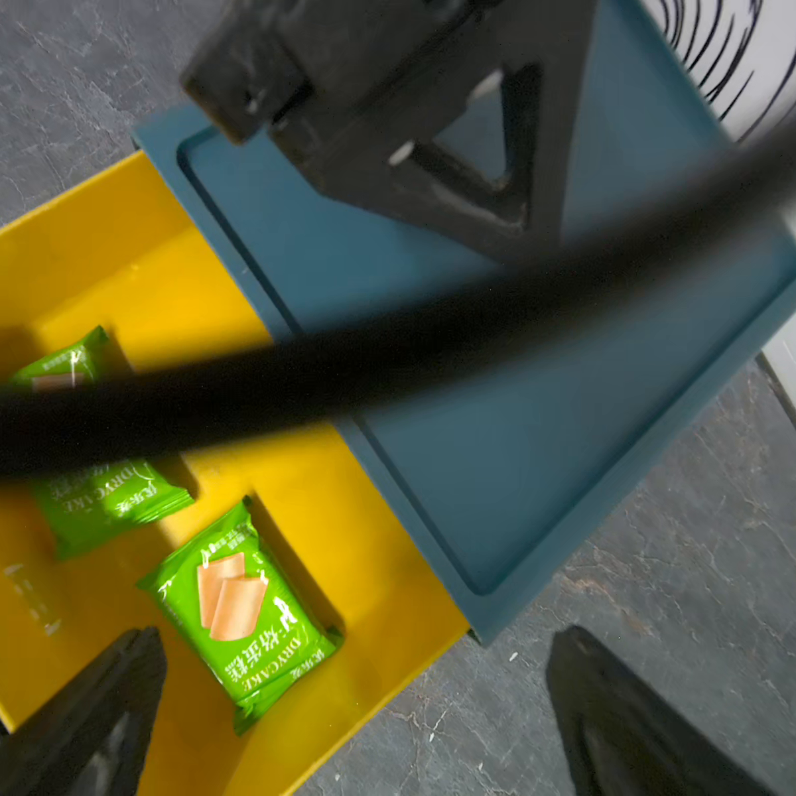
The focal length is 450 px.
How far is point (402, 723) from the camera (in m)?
0.349
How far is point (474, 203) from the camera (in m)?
0.125
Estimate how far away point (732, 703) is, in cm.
41.6
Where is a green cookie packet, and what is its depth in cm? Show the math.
Pixel: (220, 590)
Edge pixels: (191, 541), (289, 686)
Apparent size = sqrt((289 - 191)**2 + (686 - 541)**2) = 175 px
Physical size ~ 6.8 cm
Distance from the camera = focal length * physical size / apparent size = 450 * 6.8 / 175 = 17.5 cm
